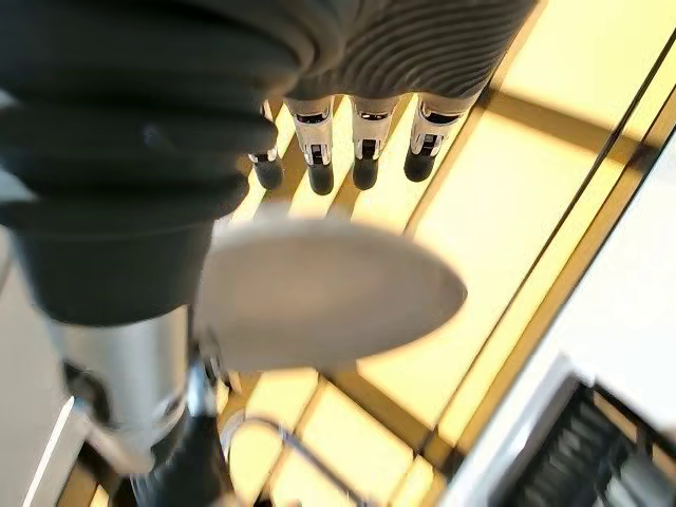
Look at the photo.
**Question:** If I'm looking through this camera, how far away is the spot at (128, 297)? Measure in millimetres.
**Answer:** 66mm

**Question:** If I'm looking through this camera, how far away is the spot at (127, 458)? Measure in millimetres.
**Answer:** 94mm

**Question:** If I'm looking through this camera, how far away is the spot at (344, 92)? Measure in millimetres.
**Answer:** 98mm

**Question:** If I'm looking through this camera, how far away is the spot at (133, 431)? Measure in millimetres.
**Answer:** 88mm

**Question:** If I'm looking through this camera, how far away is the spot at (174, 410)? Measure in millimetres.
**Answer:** 93mm

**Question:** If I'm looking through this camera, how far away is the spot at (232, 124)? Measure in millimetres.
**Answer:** 56mm

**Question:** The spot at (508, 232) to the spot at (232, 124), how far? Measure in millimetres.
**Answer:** 855mm

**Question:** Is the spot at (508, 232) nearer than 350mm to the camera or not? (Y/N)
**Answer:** N

